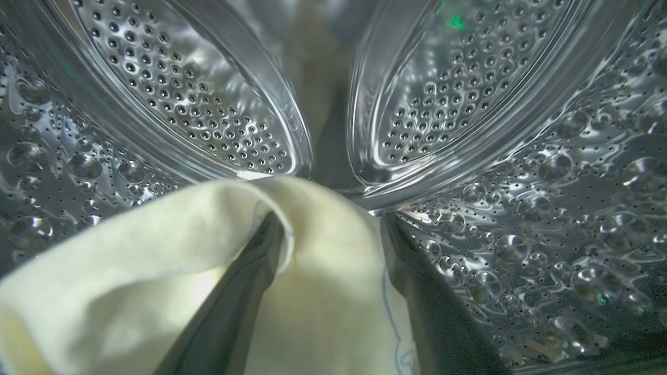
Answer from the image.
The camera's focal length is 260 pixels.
Say the depth of point [286, 161]. Use a full sentence.
Answer:
Point [286, 161] sits 0.283 metres from the camera.
